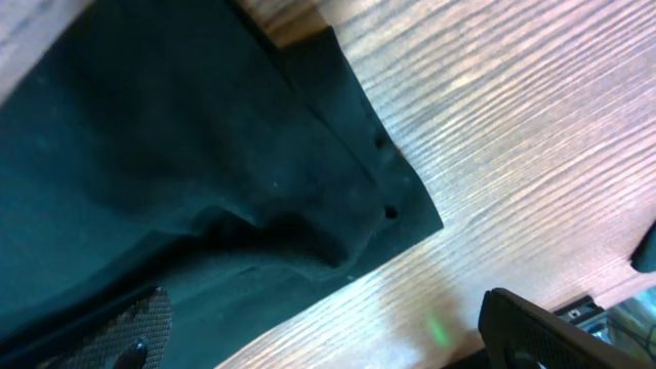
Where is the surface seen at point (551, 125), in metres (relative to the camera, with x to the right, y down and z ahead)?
(0.130, -0.033, 0.188)

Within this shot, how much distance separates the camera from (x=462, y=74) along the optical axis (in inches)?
6.15

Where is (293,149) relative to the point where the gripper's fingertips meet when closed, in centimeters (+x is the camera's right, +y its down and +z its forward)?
(-1.5, -5.1, 6.2)

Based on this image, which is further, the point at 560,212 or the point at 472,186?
the point at 560,212

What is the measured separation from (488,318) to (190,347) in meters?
0.20

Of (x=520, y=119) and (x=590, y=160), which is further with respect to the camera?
(x=590, y=160)

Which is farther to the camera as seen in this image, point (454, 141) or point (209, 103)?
point (454, 141)

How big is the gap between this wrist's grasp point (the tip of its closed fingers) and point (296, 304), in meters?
0.13

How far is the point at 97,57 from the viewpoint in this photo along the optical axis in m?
0.12

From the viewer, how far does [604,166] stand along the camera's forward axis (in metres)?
0.22

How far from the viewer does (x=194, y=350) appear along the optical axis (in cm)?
22.1

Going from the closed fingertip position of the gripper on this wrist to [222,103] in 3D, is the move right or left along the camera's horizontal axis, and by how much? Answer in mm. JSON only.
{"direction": "left", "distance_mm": 42}

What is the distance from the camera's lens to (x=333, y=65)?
0.14 m

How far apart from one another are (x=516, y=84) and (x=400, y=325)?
20.5 cm

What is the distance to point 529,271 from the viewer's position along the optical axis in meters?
0.28

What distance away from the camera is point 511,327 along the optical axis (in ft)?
0.27

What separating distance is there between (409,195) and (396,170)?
0.02m

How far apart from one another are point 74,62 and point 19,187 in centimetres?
6.1

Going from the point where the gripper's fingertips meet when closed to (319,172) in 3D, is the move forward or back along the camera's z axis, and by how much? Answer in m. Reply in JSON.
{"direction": "forward", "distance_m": 0.073}

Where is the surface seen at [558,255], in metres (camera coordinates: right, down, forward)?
(0.193, 0.060, 0.273)

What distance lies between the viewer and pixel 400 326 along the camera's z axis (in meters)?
0.28

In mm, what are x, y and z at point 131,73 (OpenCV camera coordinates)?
(-72, -41, 122)

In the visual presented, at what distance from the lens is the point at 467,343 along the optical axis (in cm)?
33.1

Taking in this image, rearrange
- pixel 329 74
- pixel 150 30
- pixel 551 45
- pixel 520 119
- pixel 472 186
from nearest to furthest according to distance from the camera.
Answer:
pixel 150 30 → pixel 329 74 → pixel 551 45 → pixel 520 119 → pixel 472 186

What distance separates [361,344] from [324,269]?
0.13m

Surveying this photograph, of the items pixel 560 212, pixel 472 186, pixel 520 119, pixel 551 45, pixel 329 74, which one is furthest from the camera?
pixel 560 212

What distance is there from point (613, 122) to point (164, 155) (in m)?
0.25
